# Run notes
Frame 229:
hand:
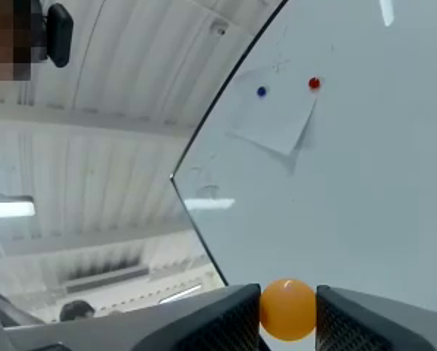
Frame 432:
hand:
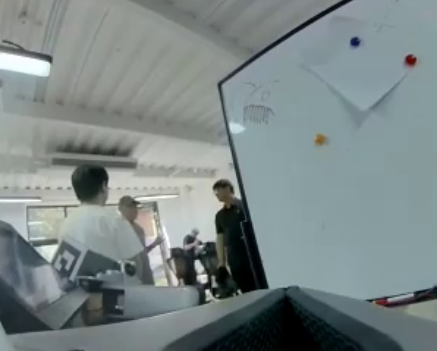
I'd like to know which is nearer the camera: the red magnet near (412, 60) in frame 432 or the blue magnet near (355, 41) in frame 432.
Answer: It's the red magnet.
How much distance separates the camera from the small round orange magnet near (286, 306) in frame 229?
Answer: Estimated at 9.8 centimetres.
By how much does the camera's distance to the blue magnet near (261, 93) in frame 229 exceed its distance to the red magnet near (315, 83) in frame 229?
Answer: Around 13.7 centimetres deeper.
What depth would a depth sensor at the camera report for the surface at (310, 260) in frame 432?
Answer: Estimated at 57.4 centimetres.
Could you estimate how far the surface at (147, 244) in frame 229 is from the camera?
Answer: 371.1 centimetres or so.
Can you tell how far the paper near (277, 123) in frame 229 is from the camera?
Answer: That's 58.2 centimetres.
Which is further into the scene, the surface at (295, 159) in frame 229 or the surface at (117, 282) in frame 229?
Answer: I'd go with the surface at (117, 282) in frame 229.
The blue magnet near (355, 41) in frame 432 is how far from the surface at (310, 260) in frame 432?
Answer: Around 65.7 centimetres.
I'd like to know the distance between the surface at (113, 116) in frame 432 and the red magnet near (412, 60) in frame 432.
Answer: About 325.4 centimetres apart.
